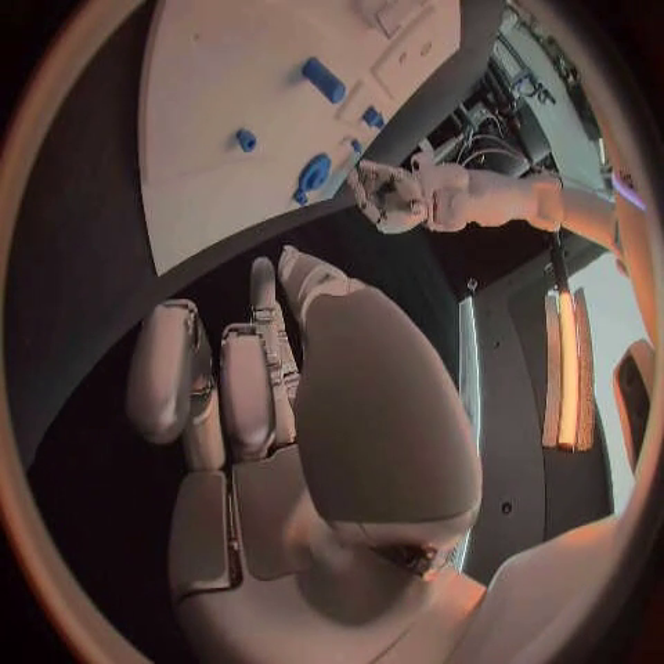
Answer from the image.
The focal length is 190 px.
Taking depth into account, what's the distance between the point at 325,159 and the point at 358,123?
Approximately 8.8 cm.
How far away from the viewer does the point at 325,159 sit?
Approximately 23.0 cm.
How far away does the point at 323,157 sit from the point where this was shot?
Approximately 22.7 cm.
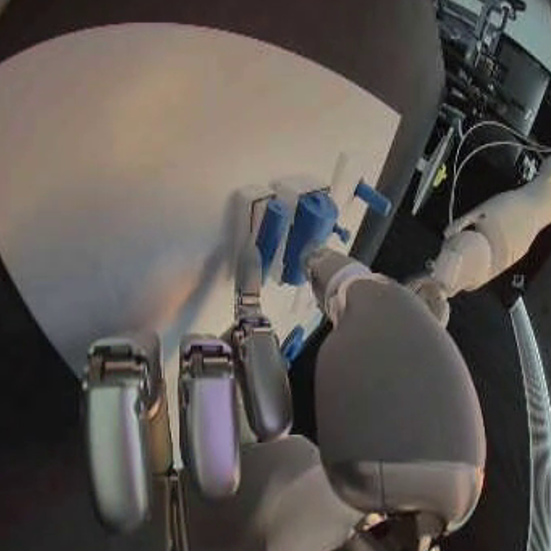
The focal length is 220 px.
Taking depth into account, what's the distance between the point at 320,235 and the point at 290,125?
Approximately 6.2 cm.
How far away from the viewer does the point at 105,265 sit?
Approximately 7.9 cm.
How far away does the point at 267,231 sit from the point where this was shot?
Approximately 13.0 cm.
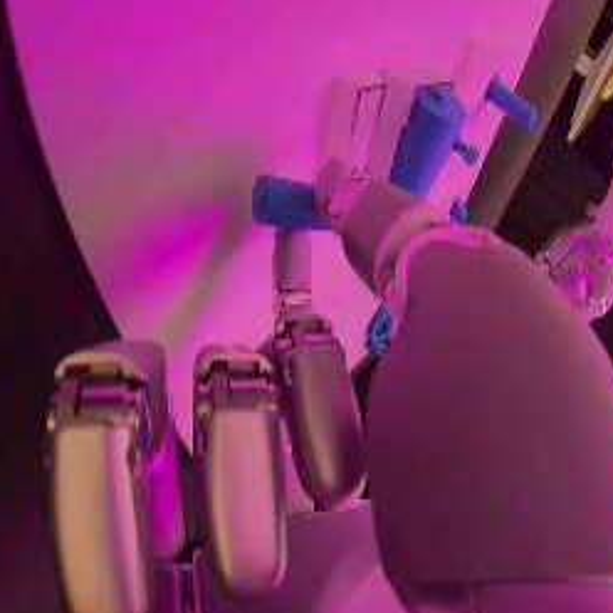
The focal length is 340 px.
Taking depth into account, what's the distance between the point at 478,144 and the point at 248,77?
Approximately 27.5 cm.
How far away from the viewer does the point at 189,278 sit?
Approximately 13.9 cm.
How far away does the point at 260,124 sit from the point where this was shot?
Approximately 12.1 cm.
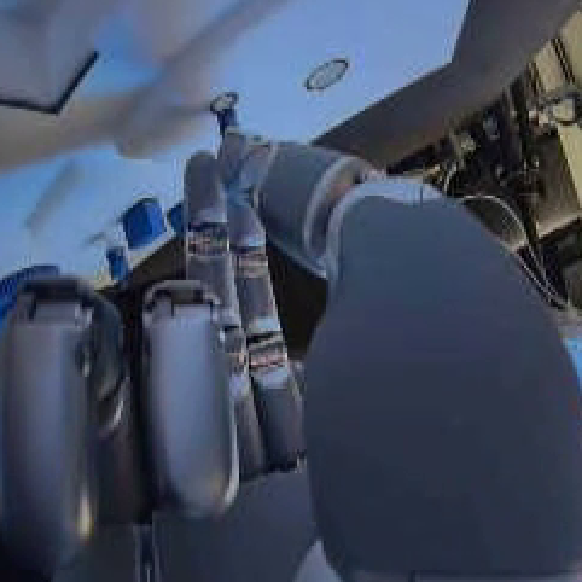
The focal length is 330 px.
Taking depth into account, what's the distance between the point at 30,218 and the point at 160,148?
Approximately 7.1 cm.
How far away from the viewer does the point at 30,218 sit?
Approximately 12.8 cm.
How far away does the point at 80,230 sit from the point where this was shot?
Approximately 17.1 cm.
